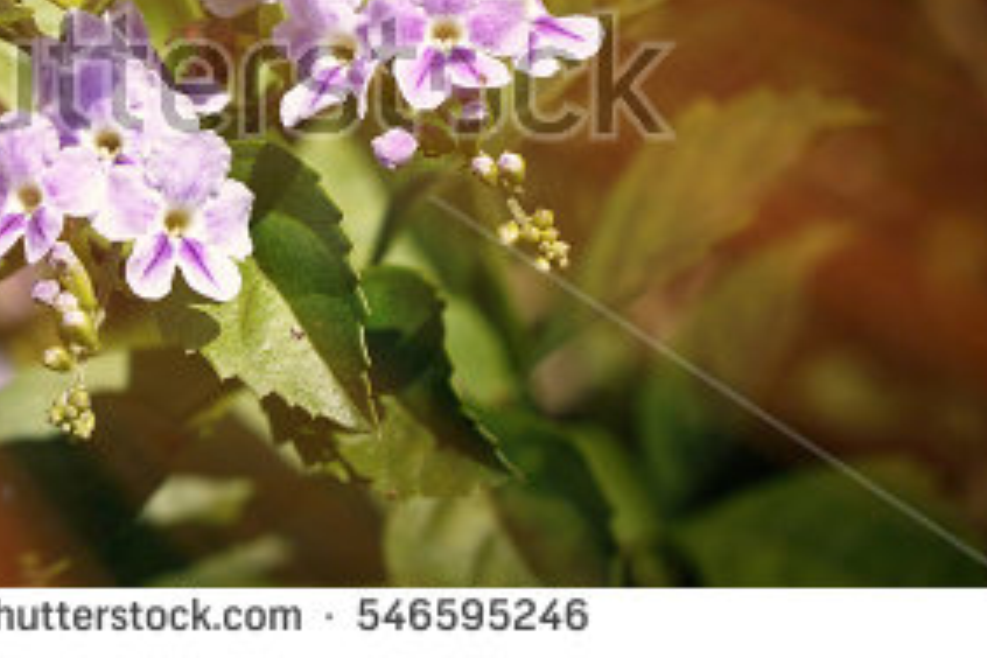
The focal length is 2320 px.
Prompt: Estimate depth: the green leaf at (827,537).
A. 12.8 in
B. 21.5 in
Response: A.

